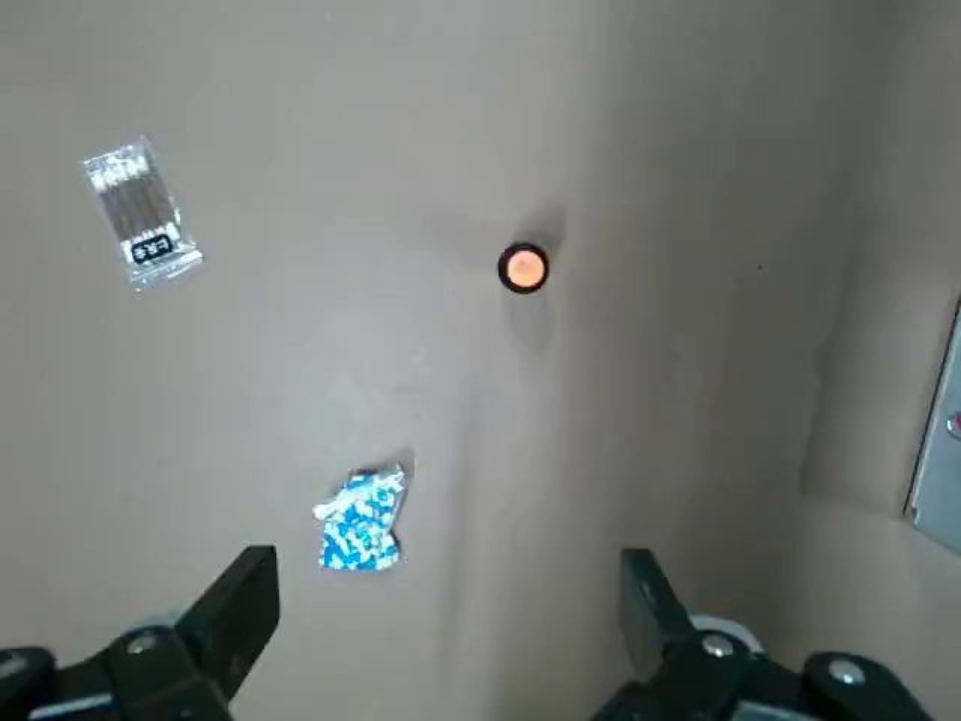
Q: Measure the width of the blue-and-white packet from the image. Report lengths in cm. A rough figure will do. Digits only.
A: 8
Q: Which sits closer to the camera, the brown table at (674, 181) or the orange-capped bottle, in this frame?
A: orange-capped bottle
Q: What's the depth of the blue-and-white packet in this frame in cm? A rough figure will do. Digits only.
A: 60
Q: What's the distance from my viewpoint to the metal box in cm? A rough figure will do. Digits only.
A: 58
